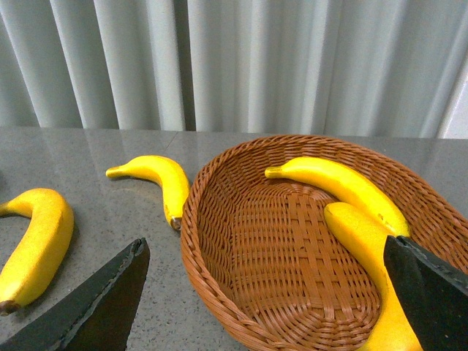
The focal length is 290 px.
Q1. gripper-frame offset to the banana basket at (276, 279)? Answer in a sentence.
A1. Go 3.1 centimetres right, 14.9 centimetres down and 11.3 centimetres forward.

Q2. Question for the scene: gripper goes 30 centimetres ahead in its facing direction — is the thick banana at (333, 177) still beyond it?
A2. No.

Q3. is the gripper right of the thick banana at (333, 177)
A3. No.

